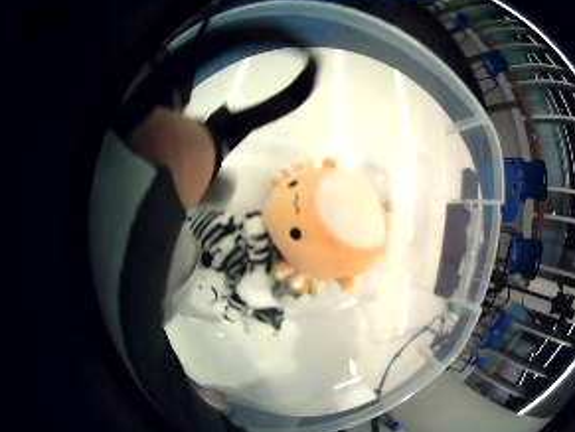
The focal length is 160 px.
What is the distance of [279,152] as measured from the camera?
0.702 feet

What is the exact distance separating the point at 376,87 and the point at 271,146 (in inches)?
9.45

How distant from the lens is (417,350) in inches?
10.08

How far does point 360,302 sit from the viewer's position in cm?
23.4

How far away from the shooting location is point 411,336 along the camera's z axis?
9.83 inches

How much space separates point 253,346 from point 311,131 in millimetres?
360

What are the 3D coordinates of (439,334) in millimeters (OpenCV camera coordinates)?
(446, 411, 259)

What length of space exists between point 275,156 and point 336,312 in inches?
10.22

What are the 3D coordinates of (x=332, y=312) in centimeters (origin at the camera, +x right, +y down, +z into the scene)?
(6.4, 16.2, 23.2)

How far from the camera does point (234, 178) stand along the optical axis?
0.684 ft

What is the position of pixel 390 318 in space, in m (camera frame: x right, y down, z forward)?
(0.191, 0.218, 0.240)

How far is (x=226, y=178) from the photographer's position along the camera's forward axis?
20.7 cm

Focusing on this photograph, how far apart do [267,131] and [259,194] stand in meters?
0.089

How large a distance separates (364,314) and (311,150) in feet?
0.962

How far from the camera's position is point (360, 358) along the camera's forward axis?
0.243m

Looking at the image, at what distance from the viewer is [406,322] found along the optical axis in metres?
0.243

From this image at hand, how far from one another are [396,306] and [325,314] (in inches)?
6.09

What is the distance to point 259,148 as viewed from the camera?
0.692 feet
